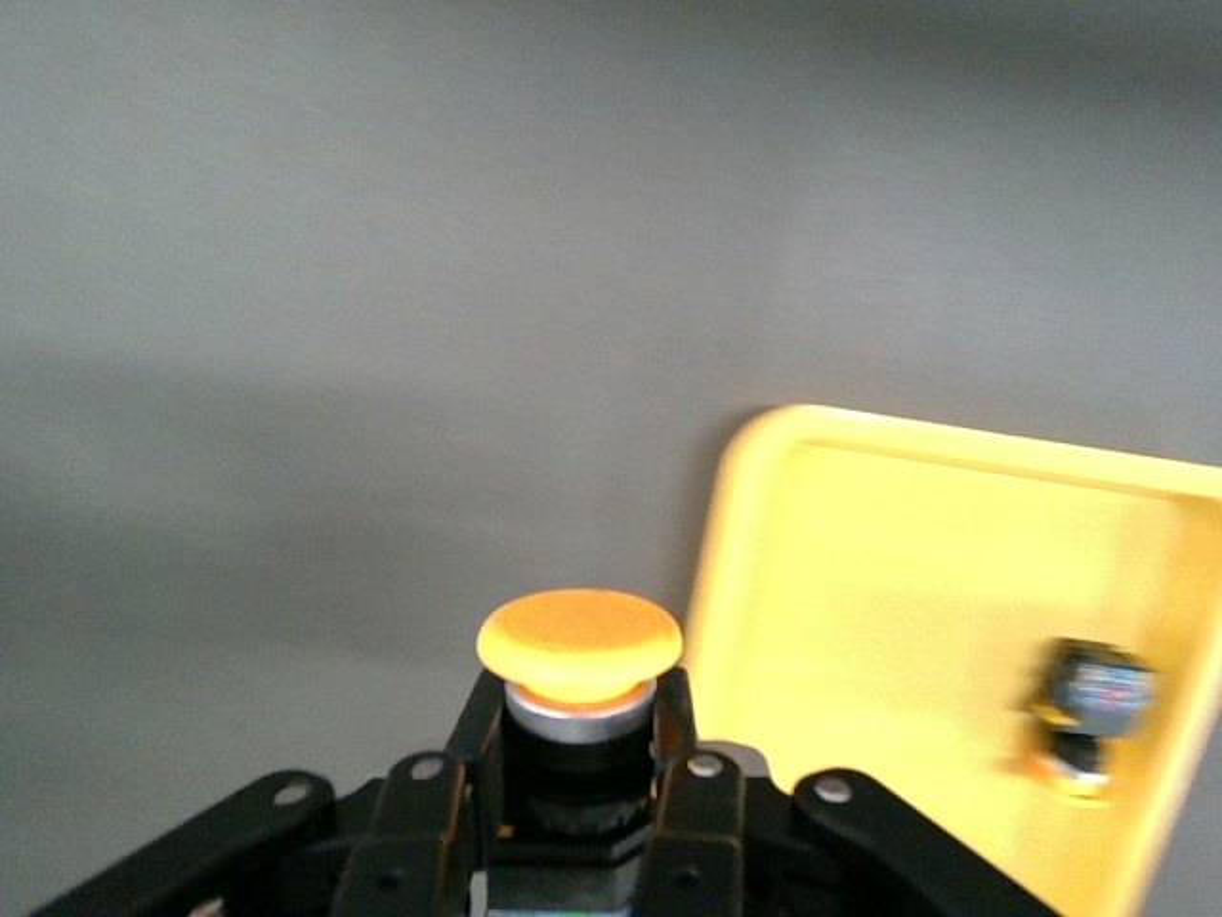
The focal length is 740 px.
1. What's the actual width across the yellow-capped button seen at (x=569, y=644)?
Close to 3.8 cm.
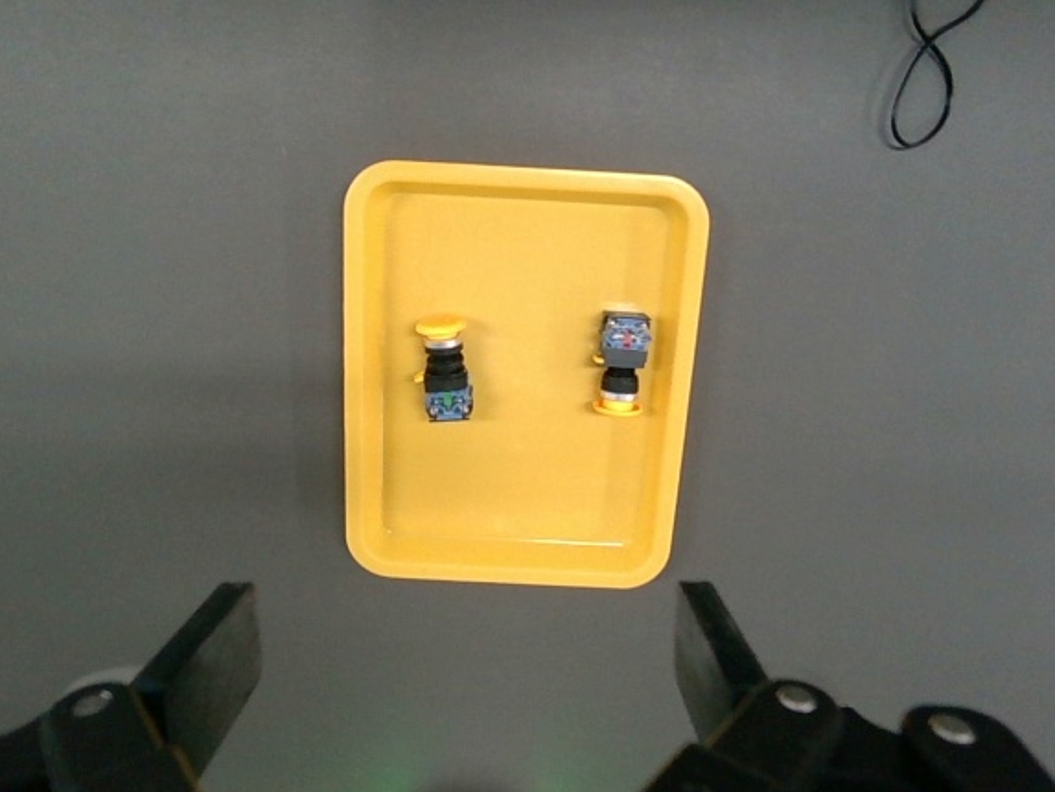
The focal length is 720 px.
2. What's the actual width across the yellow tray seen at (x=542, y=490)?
Close to 26.3 cm.
